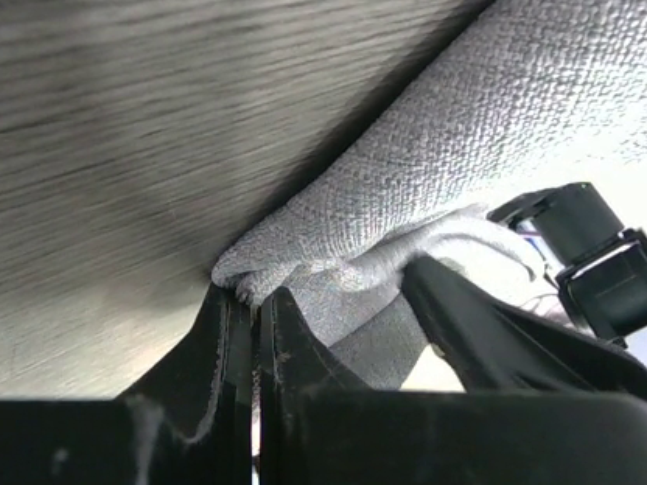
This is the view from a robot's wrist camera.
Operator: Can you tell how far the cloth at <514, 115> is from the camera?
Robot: 8.9 centimetres
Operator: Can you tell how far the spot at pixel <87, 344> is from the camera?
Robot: 13.3 centimetres
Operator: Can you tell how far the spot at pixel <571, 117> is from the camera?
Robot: 8.9 centimetres
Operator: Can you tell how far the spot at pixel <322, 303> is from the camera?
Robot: 16.7 centimetres
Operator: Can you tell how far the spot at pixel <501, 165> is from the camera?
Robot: 9.7 centimetres
